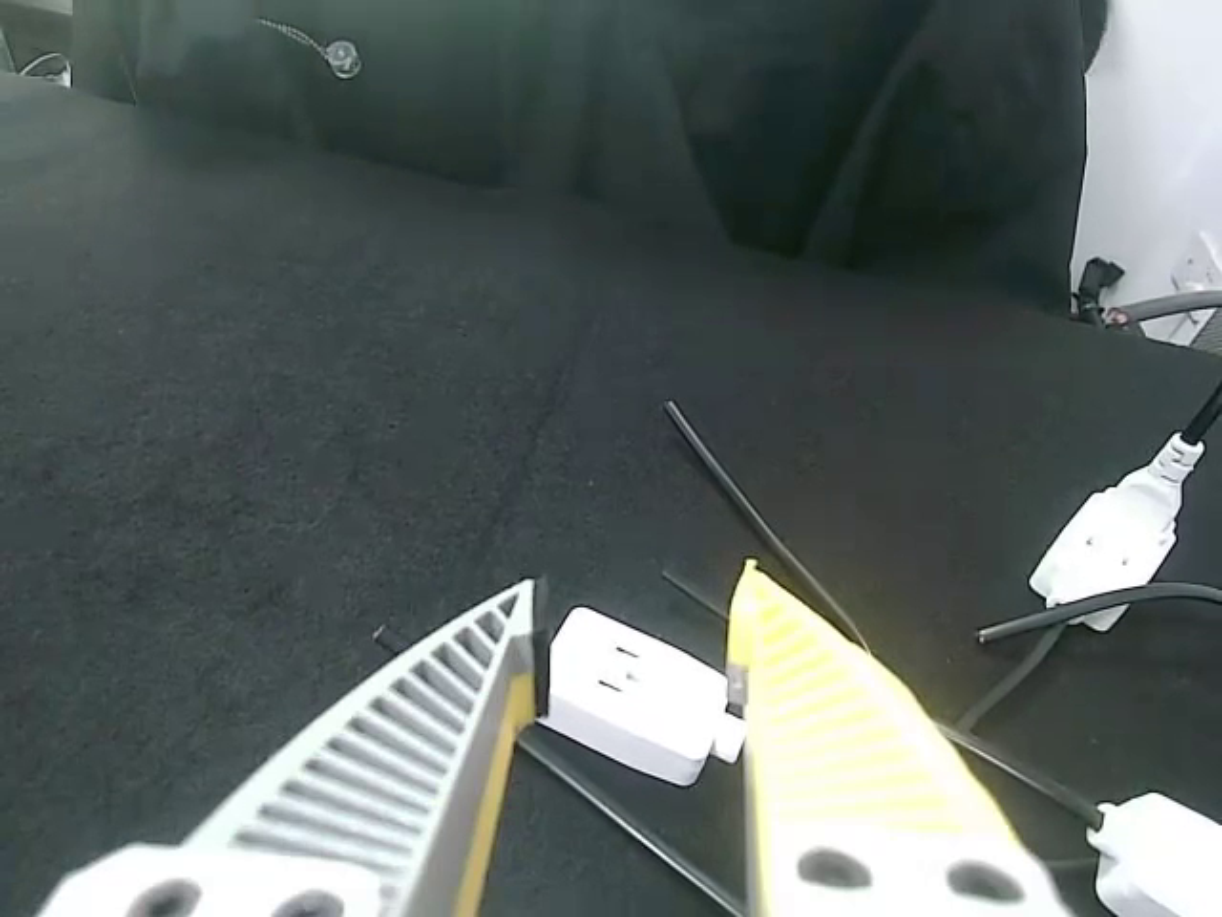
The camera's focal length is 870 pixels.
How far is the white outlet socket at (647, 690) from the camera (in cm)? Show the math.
Physical size ~ 3.3 cm
Endpoints: (617, 760), (669, 643)
Size in pixels = sqrt((669 - 617)**2 + (760 - 643)**2) = 128 px
Distance from the camera = focal length * physical size / size in pixels = 870 * 3.3 / 128 = 22.4 cm
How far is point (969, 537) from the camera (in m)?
0.310
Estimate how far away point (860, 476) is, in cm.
32.6
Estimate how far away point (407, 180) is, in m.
0.441
